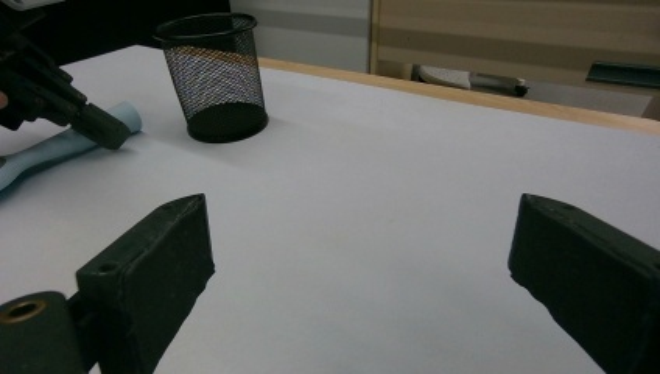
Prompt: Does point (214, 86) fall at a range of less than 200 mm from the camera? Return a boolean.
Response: false

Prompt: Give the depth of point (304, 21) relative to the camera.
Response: Depth: 151.0 cm.

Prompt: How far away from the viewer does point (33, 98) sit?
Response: Maybe 26.0 cm.

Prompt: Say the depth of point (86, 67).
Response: About 52.6 cm from the camera.

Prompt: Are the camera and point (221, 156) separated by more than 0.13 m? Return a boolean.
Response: true

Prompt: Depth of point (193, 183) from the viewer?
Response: It's 27.1 cm away.

